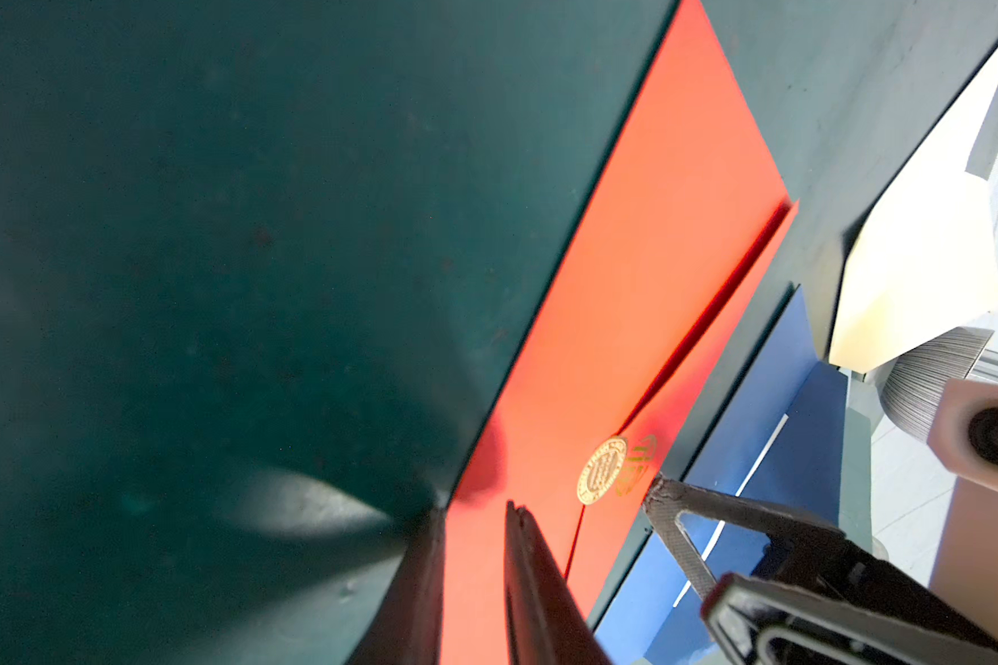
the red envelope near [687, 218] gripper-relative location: right by 6.1cm, up by 6.0cm, forward by 4.9cm
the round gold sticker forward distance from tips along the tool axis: 3.3cm
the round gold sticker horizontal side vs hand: right
